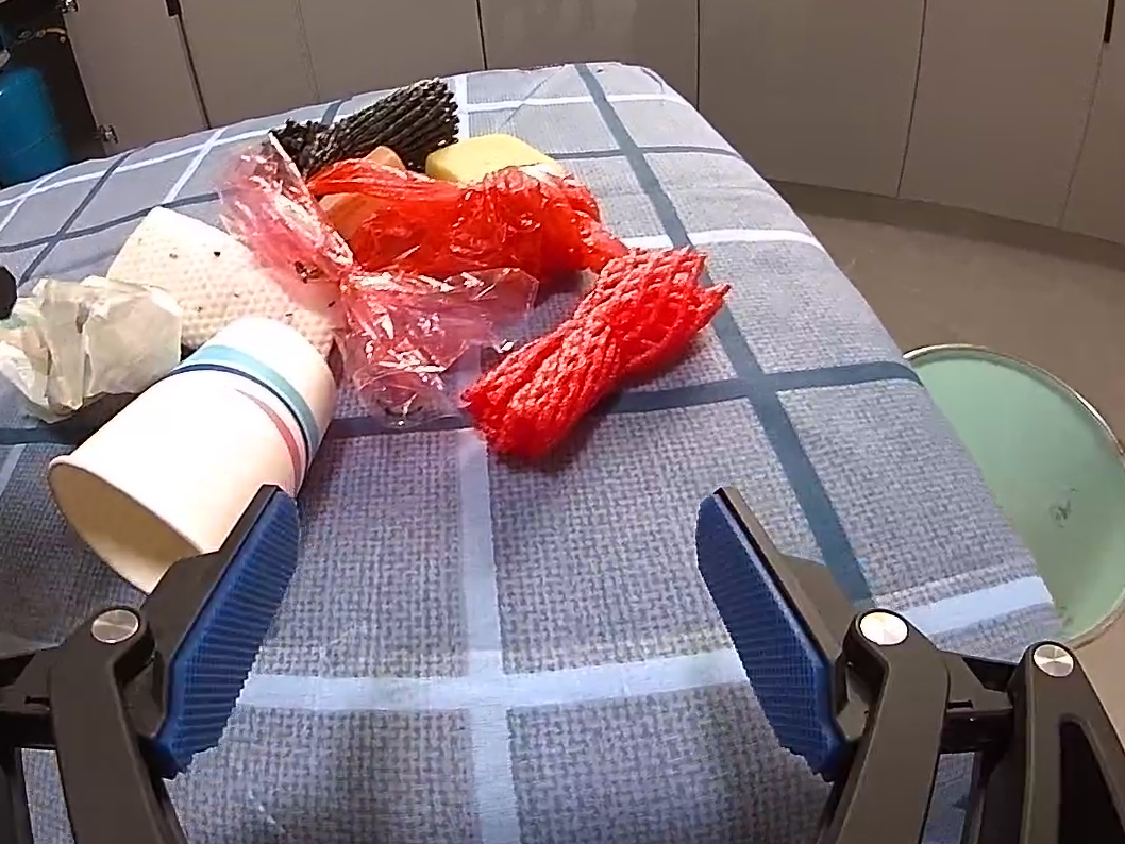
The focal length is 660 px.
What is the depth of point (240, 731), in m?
0.143
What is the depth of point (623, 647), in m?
0.157
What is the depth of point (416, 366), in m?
0.216
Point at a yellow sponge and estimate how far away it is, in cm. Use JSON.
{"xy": [466, 159], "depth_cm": 33.7}
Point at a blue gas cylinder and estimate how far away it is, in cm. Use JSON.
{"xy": [16, 121], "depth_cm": 147.7}
